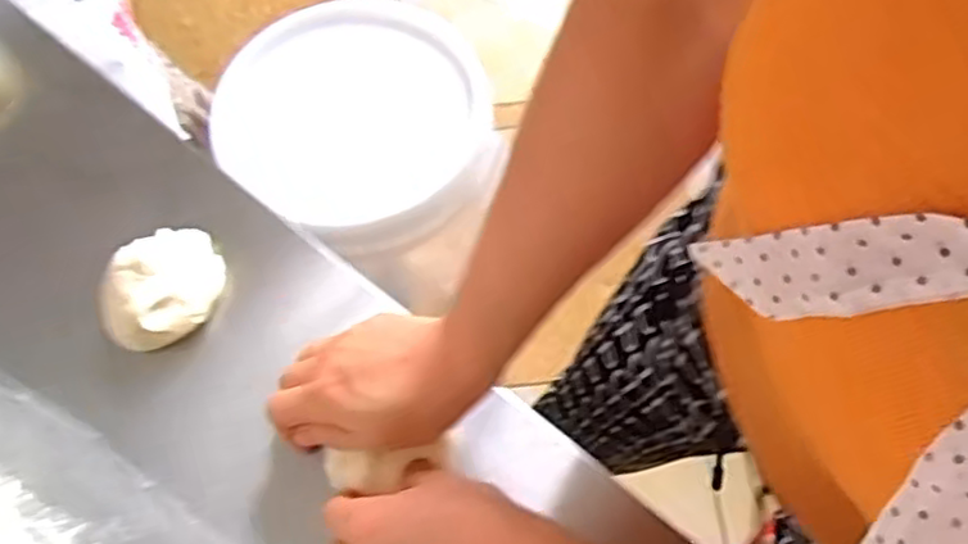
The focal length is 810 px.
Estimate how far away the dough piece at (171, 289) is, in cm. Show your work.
Edges: (98, 289), (224, 289)
Physical size ≈ 8.3 cm
Apparent size = 224 - 98 = 126 px
Distance from the camera = focal length * physical size / apparent size = 810 * 8.3 / 126 = 53.4 cm
